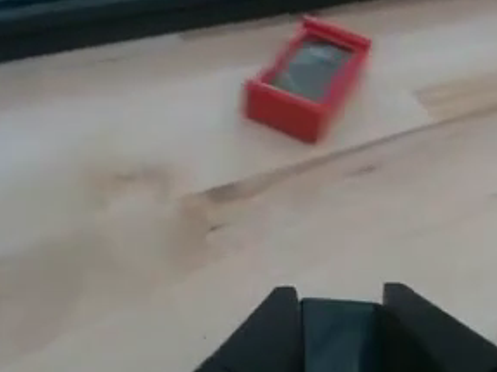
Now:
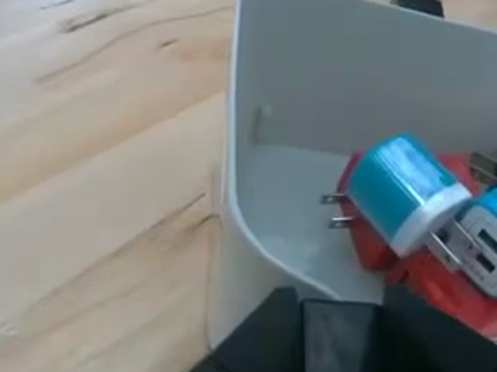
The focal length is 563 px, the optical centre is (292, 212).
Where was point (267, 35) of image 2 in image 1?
out of view
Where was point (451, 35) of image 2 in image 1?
out of view
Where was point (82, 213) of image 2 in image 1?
out of view
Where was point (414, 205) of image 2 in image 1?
out of view
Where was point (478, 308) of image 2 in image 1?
out of view
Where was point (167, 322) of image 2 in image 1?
out of view
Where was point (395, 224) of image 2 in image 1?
out of view
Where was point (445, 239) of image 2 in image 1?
out of view
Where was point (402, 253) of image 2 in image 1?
out of view
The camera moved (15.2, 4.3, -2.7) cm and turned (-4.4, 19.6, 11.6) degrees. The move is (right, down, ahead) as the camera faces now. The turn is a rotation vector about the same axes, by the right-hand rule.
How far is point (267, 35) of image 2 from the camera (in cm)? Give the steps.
Match in image 1: out of view, so can't triangulate
Estimated depth ≈ 22.4 cm
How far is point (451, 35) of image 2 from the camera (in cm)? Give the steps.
Match in image 1: out of view, so can't triangulate
Estimated depth ≈ 23.4 cm
